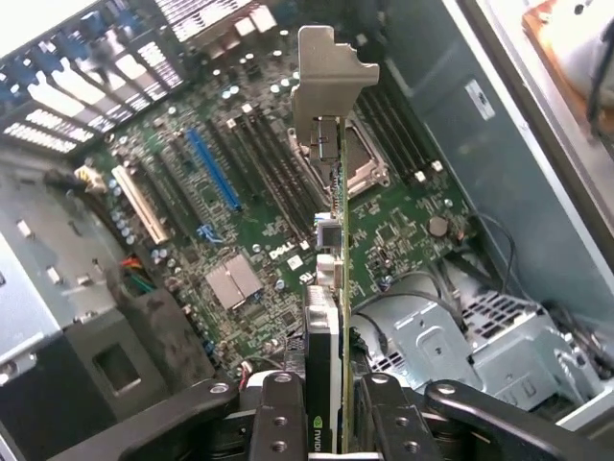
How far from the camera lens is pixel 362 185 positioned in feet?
1.269

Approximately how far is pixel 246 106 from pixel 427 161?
19.1 cm

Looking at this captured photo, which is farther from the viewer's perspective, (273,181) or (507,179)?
(273,181)

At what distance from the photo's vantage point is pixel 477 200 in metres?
0.374

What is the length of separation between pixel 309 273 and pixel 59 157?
273 mm

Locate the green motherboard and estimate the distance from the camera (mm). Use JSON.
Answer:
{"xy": [250, 220], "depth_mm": 389}

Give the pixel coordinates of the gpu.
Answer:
[330, 240]

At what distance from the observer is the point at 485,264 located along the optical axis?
0.412m

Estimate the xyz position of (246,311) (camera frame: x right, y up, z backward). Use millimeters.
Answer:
(-62, -79, -390)

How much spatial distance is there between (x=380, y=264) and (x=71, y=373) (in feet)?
0.918

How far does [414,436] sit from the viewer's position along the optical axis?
0.077 meters

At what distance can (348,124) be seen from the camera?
1.264 feet

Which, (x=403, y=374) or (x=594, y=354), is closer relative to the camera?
(x=594, y=354)

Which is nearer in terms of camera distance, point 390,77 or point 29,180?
point 29,180

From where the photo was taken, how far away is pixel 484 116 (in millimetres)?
289

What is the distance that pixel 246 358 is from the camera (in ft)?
1.279

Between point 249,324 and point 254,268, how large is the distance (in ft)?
0.190

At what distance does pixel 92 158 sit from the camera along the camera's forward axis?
38.4 centimetres

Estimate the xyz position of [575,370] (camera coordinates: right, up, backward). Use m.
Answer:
(0.194, -0.098, -0.270)
